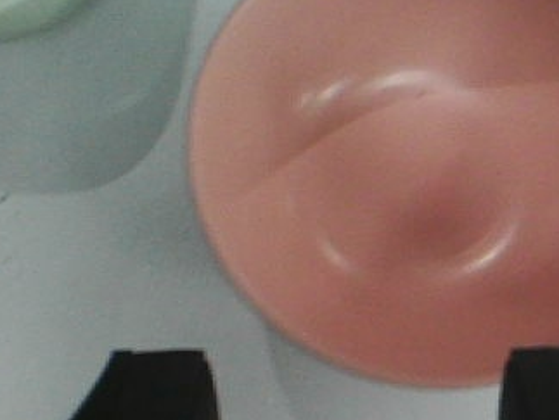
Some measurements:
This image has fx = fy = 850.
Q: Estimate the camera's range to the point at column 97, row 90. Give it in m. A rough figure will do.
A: The depth is 0.31 m.
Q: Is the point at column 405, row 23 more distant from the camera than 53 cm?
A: no
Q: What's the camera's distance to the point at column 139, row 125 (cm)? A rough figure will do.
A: 30 cm.
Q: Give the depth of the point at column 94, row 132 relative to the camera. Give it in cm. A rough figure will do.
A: 31 cm from the camera.
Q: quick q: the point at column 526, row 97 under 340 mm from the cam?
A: yes
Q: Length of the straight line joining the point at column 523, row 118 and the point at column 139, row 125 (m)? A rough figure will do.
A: Roughly 0.13 m.
